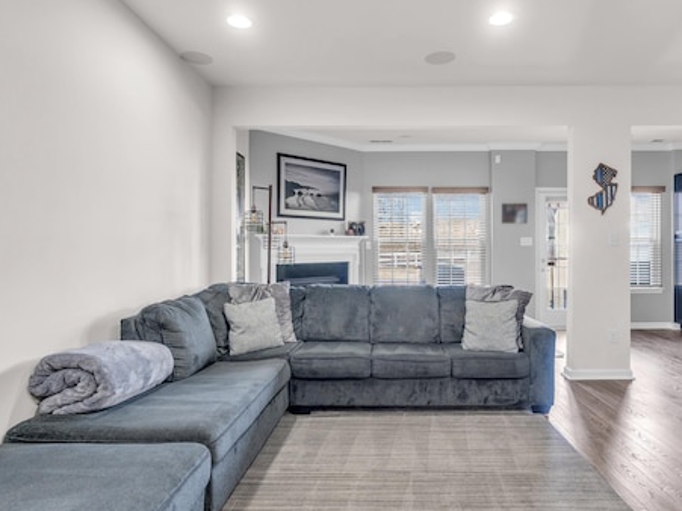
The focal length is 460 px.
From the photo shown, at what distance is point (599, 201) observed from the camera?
3984 mm

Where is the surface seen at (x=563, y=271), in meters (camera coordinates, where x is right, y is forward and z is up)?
(3.33, 6.57, -0.24)

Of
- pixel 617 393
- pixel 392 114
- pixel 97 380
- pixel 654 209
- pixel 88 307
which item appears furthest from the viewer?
pixel 654 209

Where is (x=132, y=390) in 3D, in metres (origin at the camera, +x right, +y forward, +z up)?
(-0.97, 2.27, -0.64)

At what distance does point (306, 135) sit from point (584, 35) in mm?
3583

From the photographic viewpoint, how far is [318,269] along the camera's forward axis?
594 centimetres

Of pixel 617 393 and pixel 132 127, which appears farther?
pixel 617 393

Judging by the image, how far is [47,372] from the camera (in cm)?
216

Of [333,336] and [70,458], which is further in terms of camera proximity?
[333,336]

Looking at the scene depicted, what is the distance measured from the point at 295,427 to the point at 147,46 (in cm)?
274

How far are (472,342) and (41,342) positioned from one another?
2.62m

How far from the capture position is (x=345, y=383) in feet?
10.8

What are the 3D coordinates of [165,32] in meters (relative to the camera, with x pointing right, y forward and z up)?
(-1.20, 3.31, 1.55)

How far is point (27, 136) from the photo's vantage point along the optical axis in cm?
217

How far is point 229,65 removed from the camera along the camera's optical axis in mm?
3847

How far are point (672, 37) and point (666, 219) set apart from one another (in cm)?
430

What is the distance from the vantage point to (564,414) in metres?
3.15

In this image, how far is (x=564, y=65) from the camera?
3.58 metres

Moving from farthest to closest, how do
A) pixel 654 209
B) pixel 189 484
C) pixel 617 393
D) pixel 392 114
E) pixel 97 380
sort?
pixel 654 209 > pixel 392 114 > pixel 617 393 > pixel 97 380 > pixel 189 484

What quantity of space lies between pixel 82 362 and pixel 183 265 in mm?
1728

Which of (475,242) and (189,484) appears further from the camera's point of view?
(475,242)

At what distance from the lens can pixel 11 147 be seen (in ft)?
6.84

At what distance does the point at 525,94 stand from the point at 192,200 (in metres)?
3.11
